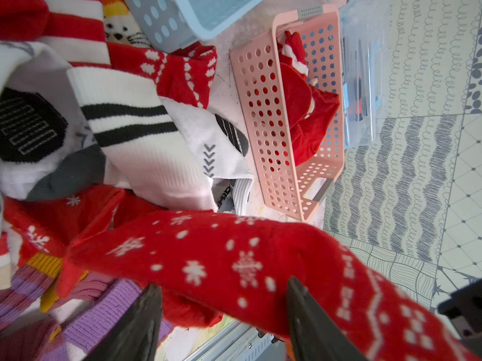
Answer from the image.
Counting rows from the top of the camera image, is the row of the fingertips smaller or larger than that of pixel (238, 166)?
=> larger
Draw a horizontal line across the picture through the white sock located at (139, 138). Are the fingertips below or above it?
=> below
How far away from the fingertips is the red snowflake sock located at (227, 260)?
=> about 1.3 centimetres
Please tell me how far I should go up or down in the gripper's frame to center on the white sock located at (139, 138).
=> up: 4.2 centimetres
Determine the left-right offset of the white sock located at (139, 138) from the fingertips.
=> left: 6.5 centimetres
